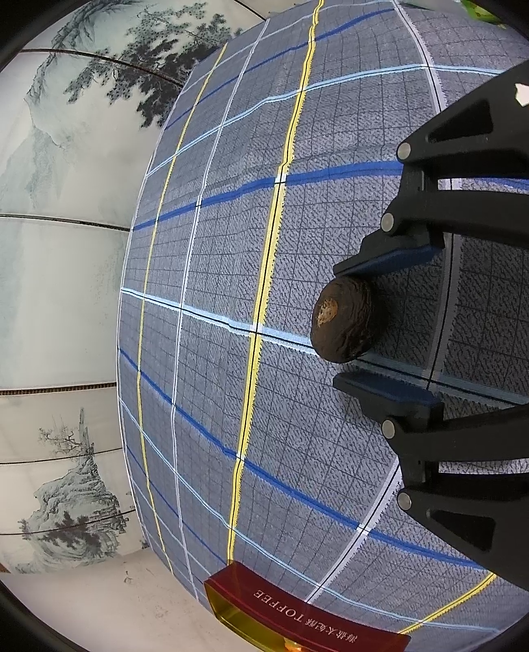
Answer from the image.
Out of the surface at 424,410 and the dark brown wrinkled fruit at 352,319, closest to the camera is the surface at 424,410.
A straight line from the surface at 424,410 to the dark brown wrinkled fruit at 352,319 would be five centimetres long.
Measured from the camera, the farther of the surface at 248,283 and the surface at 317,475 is the surface at 248,283.
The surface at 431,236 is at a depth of six centimetres.
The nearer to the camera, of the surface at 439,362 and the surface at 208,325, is the surface at 439,362.
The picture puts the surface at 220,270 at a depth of nineteen centimetres.
